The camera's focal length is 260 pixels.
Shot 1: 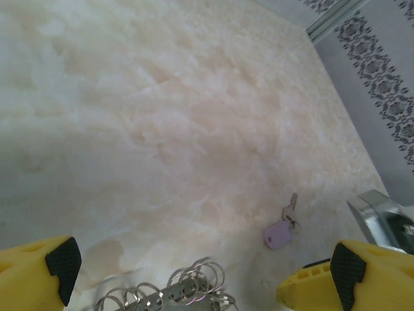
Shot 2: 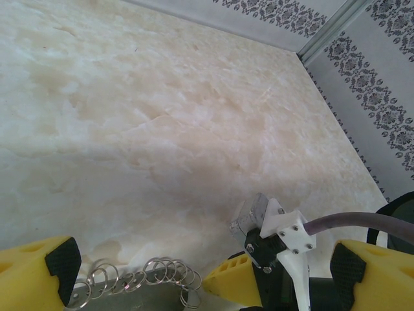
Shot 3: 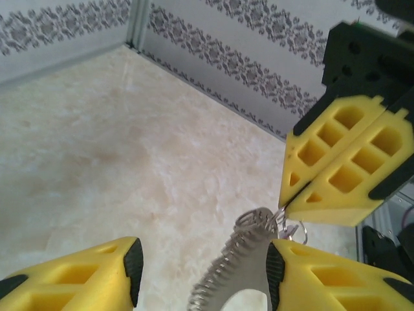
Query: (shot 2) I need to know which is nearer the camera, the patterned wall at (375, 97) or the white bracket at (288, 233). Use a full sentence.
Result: Looking at the patterned wall at (375, 97) and the white bracket at (288, 233), what sits nearer the lens is the white bracket.
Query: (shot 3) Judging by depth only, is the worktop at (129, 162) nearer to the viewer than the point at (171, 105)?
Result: Yep.
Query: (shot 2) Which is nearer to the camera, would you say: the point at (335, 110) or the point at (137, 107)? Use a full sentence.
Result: Of the two, the point at (335, 110) and the point at (137, 107), the one nearest the camera is the point at (137, 107).
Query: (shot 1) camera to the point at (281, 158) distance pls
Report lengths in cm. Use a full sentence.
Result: From where the picture was taken, the point at (281, 158) is about 35.0 cm away.
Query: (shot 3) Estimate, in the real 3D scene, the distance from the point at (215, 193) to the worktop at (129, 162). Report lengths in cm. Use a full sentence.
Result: The distance of the point at (215, 193) from the worktop at (129, 162) is about 16.1 cm.
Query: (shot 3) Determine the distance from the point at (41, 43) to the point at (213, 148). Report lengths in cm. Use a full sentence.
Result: The vector from the point at (41, 43) to the point at (213, 148) has a length of 40.4 cm.
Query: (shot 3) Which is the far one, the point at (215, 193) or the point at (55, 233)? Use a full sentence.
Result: Of the point at (215, 193) and the point at (55, 233), the more distant from the viewpoint is the point at (215, 193).
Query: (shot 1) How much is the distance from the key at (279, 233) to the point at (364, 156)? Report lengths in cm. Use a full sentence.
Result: As the crow flies, the key at (279, 233) to the point at (364, 156) is 37.8 cm.
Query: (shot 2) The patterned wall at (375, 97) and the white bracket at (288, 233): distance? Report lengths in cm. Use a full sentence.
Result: The distance from the patterned wall at (375, 97) to the white bracket at (288, 233) is 65.7 cm.
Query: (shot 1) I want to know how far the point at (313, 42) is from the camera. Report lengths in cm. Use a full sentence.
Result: The distance between the lens and the point at (313, 42) is 72.8 cm.
